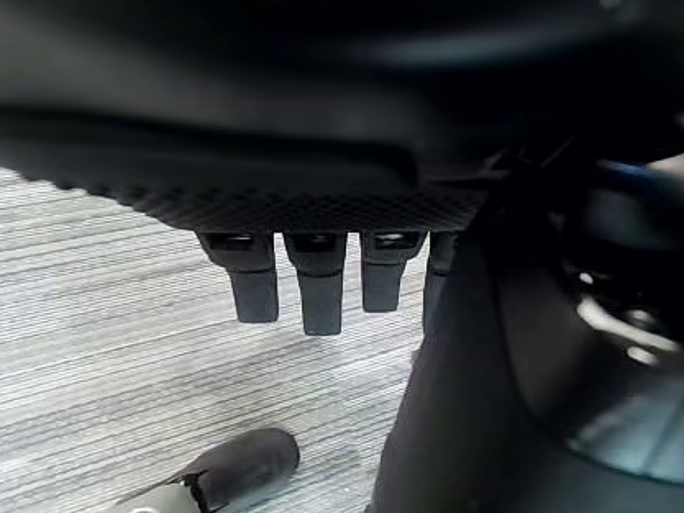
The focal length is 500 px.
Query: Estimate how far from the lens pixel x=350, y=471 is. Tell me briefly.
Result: Close to 53.5 cm.
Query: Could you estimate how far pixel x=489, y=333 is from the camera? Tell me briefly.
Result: About 6.2 cm from the camera.
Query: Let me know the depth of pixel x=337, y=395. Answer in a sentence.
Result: Pixel x=337, y=395 sits about 55.3 cm away.
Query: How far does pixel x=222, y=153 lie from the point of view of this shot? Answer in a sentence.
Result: The depth is 6.1 cm.
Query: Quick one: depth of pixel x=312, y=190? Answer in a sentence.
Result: Its depth is about 6.9 cm.
